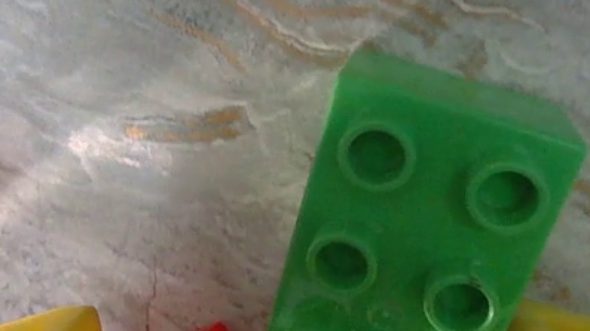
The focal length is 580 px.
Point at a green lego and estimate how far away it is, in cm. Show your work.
Pixel: (442, 177)
Edges: (291, 246), (513, 310)
Size in pixels = √((513 − 291)² + (310 − 246)²) = 231 px
True size ≈ 3.1 cm
Distance = focal length × true size / size in pixels = 580 × 3.1 / 231 = 7.8 cm
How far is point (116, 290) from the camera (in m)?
0.12
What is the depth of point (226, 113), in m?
0.10
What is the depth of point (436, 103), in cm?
7.1
